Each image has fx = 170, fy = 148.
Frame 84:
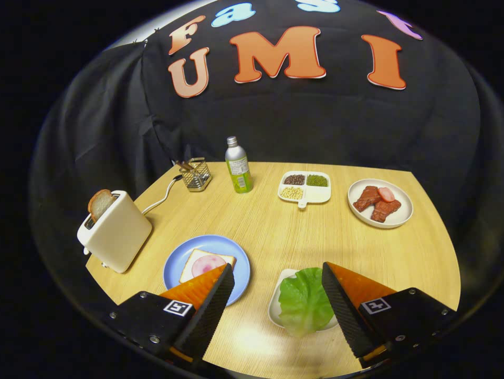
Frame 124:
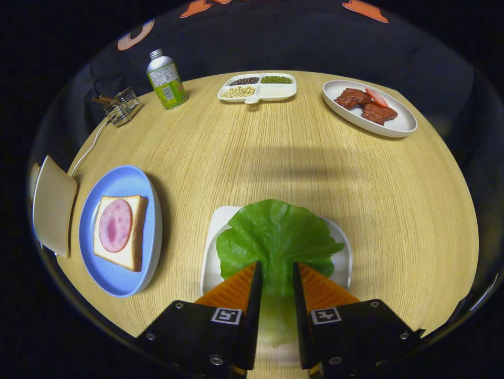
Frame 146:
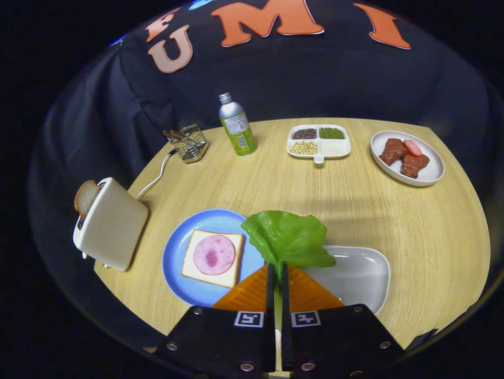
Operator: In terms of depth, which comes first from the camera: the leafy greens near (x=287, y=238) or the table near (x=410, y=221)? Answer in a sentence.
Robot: I'd say the leafy greens.
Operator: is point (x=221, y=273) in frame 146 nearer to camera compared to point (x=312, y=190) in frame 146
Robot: yes
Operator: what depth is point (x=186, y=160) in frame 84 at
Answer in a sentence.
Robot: I'd estimate 1150 mm.
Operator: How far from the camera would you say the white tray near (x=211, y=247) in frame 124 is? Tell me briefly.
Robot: About 165 mm from the camera.
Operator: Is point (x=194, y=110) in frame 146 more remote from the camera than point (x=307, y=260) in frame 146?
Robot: yes
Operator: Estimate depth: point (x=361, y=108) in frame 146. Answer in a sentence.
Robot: I'd say 467 mm.
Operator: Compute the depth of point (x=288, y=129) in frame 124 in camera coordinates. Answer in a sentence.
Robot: I'd say 247 mm.
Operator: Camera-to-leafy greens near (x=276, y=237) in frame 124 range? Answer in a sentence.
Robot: It's about 143 mm away.
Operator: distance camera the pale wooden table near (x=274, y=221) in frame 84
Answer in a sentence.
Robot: The pale wooden table near (x=274, y=221) in frame 84 sits about 449 mm away.
